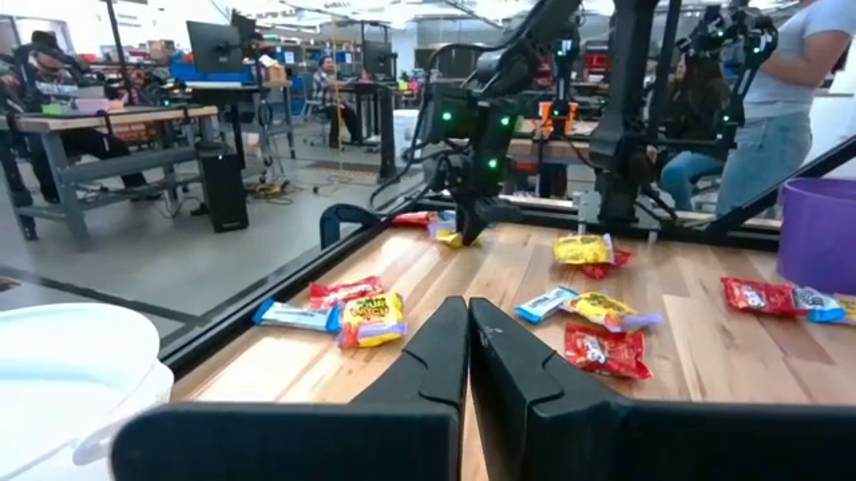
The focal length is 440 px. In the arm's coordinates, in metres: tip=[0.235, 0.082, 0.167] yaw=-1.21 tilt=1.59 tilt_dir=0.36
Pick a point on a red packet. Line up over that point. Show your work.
Red packet: pixel (607, 353)
Going straight down, the gripper lands: below the picture
Error right in the picture ~ 0.145 m
Error up in the picture ~ 0.236 m
Picture right, in the arm's axes = (cos(yaw), sin(yaw)) = (cos(-1.21), sin(-1.21)) = (0.353, -0.936)
Picture up, in the arm's axes = (-sin(yaw), cos(yaw)) = (0.936, 0.353)
Move = error right * picture right + error up * picture up = 0.145 * (0.353, -0.936) + 0.236 * (0.936, 0.353) = (0.272, -0.052) m
Target = tip + move = (0.235, 0.082) + (0.272, -0.052) = (0.507, 0.030) m
Distance to move = sqrt(0.272**2 + (-0.052)**2) = 0.277 m
Lined up before the move (within 0.02 m)? 0.277 >= 0.02, so no
